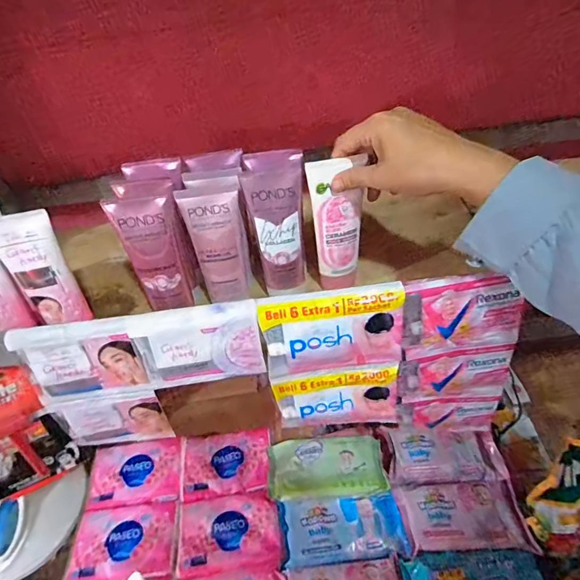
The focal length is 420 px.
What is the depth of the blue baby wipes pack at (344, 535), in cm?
62.2
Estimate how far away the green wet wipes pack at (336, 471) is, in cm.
66.6
